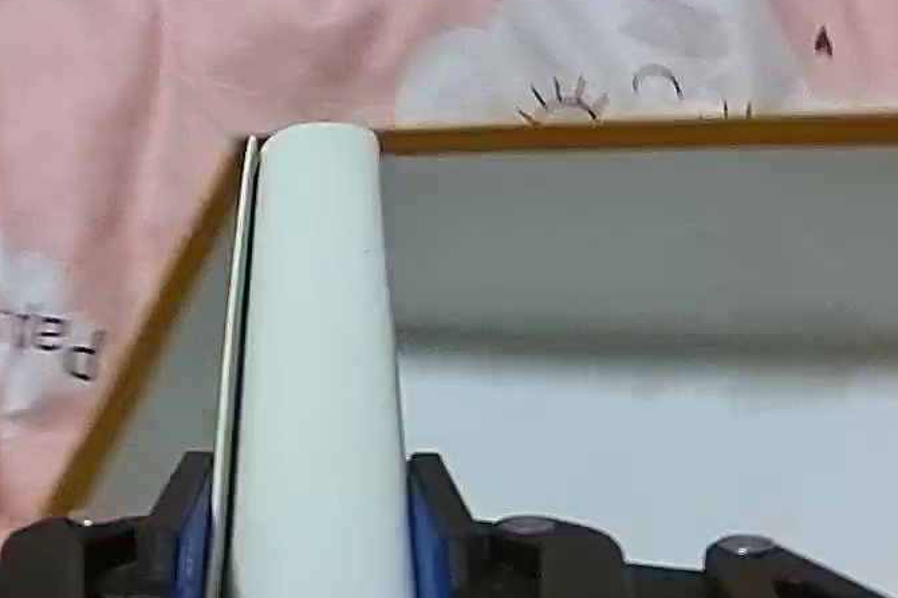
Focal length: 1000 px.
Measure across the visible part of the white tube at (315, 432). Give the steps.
True size ≈ 2.2 cm
Opposite edges: (239, 432), (401, 432)
Apparent size = 401 - 239 = 162 px
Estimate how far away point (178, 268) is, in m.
0.354
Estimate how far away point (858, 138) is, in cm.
26.6
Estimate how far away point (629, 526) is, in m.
0.332
